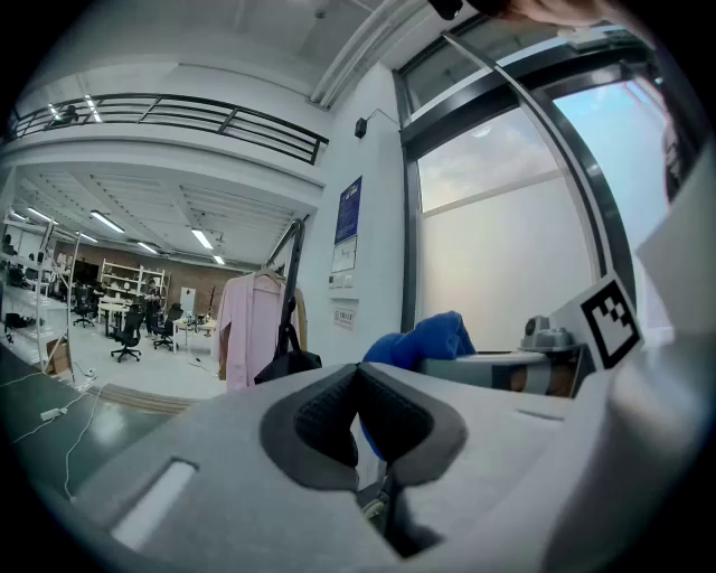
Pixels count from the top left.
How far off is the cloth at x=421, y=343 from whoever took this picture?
13.2 cm
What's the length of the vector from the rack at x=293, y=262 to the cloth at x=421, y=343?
36.4 cm
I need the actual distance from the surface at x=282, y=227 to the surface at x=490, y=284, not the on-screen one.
326.6 cm
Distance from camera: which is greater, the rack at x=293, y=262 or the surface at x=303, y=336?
The surface at x=303, y=336
